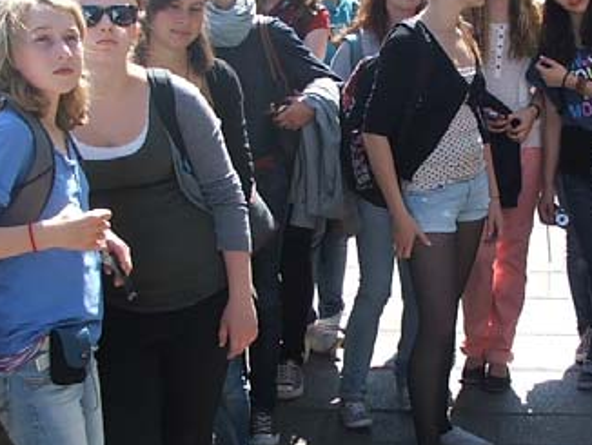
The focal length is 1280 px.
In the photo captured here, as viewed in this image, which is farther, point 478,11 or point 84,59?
point 478,11

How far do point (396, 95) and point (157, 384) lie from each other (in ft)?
4.18

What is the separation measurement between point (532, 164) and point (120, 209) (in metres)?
2.19

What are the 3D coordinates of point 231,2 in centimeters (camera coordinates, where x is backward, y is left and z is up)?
(-446, 23, 77)

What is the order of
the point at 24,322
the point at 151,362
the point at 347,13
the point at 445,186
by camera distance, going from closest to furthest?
the point at 24,322 < the point at 151,362 < the point at 445,186 < the point at 347,13

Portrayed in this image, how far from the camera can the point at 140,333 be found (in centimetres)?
327

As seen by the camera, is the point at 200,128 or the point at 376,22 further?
the point at 376,22

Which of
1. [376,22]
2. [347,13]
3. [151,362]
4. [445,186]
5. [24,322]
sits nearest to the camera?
[24,322]

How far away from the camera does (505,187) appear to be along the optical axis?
477cm

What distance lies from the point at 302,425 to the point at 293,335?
0.38m

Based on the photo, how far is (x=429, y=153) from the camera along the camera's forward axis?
4139 millimetres

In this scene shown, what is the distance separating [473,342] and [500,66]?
1.11 metres

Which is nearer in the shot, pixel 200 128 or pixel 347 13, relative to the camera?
pixel 200 128

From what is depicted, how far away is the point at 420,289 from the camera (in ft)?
13.6

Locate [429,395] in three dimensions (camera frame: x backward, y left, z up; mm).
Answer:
(-4135, -429, -551)

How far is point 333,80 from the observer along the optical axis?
4598 mm

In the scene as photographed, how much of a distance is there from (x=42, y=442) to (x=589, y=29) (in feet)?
9.55

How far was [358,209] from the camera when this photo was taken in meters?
4.59

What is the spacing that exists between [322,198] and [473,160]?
0.62 metres

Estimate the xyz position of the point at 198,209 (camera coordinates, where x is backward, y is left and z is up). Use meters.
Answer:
(-3.27, 0.24, 0.03)

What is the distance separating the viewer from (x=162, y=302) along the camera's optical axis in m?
3.26

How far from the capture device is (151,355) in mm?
3336

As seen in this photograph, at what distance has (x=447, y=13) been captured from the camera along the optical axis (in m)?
4.09
